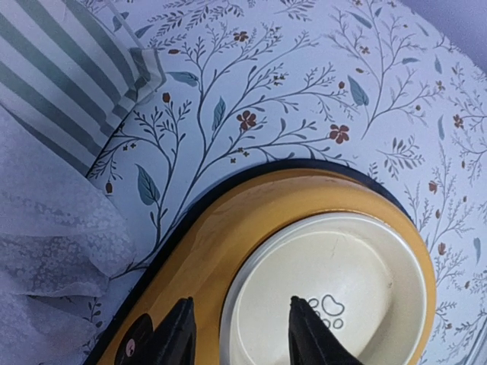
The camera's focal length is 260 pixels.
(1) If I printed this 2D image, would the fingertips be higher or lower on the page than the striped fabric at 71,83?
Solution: lower
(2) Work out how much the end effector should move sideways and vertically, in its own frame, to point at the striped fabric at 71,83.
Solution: 10.0 cm to the left, 8.5 cm up
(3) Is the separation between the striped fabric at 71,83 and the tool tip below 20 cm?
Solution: yes
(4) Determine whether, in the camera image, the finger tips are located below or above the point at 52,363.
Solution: above
